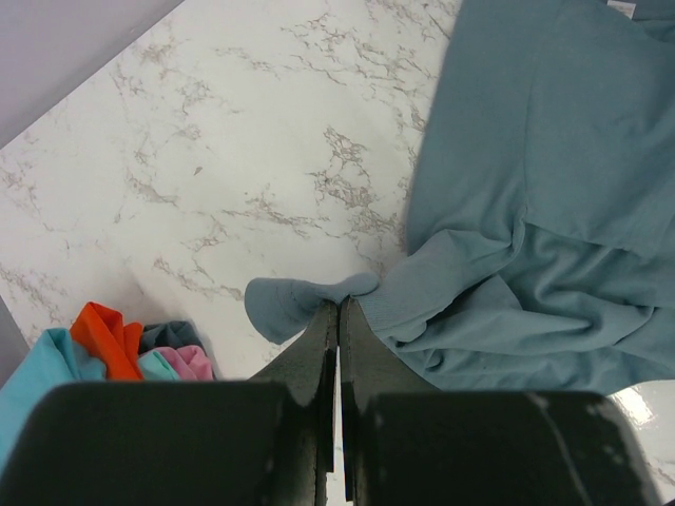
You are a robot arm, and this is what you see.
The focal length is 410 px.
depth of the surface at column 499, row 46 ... 16 inches.
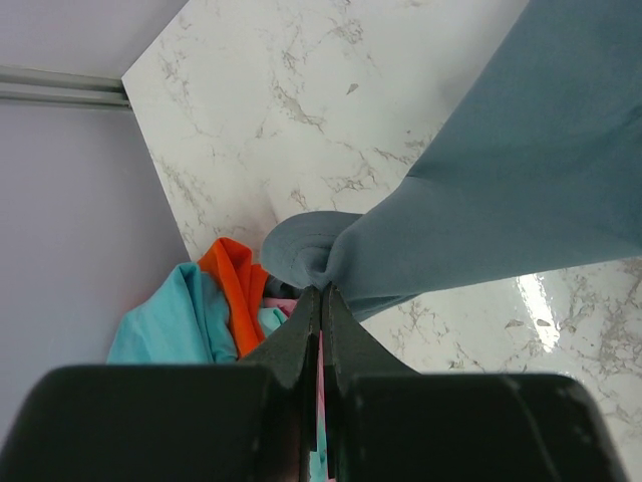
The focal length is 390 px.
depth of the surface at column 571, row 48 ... 8 inches.
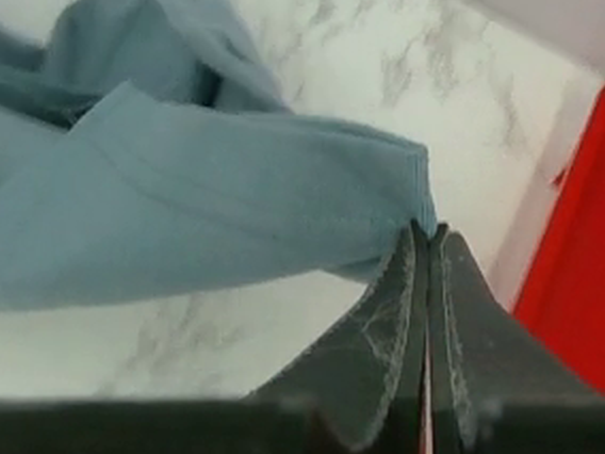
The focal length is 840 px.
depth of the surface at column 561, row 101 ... 27 inches.
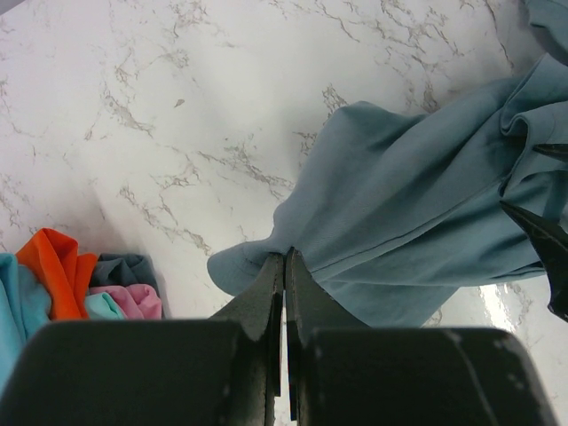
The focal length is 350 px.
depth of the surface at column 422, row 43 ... 12 inches.
